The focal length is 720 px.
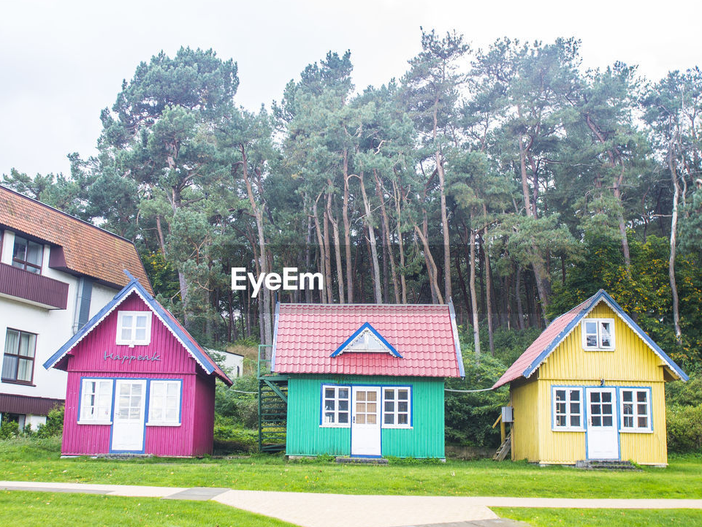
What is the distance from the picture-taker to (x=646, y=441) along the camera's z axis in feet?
76.0

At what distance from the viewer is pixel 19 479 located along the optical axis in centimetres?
1658

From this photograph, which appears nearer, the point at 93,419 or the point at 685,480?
the point at 685,480

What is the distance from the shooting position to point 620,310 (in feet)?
77.8

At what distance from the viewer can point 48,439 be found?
25.1 metres

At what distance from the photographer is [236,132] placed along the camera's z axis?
151 feet

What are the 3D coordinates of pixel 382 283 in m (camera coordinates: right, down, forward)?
(2.41, 1.52, 55.39)

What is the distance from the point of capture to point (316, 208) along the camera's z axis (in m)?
48.2

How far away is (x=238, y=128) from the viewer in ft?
153

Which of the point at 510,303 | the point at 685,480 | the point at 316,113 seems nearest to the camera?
the point at 685,480

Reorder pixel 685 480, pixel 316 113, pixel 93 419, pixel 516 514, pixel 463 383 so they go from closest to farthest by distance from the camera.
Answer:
pixel 516 514 → pixel 685 480 → pixel 93 419 → pixel 463 383 → pixel 316 113

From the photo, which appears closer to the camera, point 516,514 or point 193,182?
point 516,514

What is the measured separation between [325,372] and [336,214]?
25710 millimetres

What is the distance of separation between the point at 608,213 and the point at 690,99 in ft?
33.8

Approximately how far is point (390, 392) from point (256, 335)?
33306mm

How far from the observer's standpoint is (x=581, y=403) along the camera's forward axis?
23428 millimetres

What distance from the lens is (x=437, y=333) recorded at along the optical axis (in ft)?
84.7

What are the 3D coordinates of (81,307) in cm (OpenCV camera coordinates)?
(-1270, 207, 3387)

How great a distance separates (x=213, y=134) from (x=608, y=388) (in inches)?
1269

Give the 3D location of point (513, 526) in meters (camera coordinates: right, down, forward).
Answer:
(2.83, 4.56, 12.42)

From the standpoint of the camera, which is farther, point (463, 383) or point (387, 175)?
point (387, 175)

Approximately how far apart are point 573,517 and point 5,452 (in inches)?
666

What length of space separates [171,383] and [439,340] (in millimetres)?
9339
